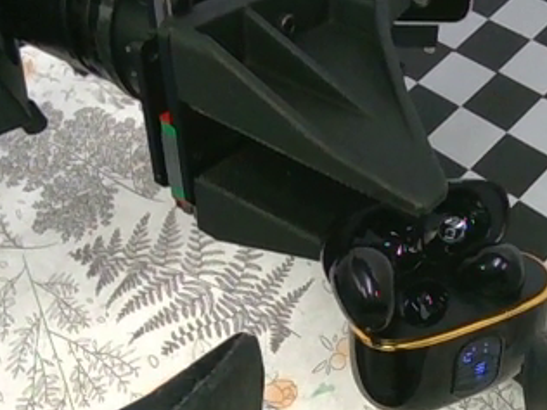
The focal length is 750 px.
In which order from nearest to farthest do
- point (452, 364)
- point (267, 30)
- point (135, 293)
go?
point (452, 364), point (267, 30), point (135, 293)

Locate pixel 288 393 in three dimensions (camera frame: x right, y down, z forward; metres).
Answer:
(0.009, 0.100, 0.396)

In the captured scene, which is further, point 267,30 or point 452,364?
point 267,30

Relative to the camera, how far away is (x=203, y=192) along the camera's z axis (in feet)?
0.76

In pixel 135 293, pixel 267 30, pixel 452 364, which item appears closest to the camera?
pixel 452 364

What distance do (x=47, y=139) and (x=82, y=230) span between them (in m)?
0.09

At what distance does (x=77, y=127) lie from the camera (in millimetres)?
560

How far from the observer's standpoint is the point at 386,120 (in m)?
0.20

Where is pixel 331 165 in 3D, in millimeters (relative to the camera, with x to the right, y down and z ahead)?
(15, -10, 186)

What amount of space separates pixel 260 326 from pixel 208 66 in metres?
0.25

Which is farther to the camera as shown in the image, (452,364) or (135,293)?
(135,293)

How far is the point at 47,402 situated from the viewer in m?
0.43

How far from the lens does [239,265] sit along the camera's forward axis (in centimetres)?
45.3

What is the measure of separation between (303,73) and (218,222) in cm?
5.3

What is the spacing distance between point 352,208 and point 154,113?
0.229 ft

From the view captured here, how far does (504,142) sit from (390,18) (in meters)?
0.22

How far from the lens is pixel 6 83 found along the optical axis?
0.28 meters

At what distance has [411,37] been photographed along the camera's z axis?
31.5cm

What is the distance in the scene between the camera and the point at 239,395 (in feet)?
0.42

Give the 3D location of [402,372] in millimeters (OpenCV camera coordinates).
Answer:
(30, 38, 167)

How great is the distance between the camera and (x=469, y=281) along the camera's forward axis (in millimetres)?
175

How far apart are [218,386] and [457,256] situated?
8.6cm

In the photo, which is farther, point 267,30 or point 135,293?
point 135,293
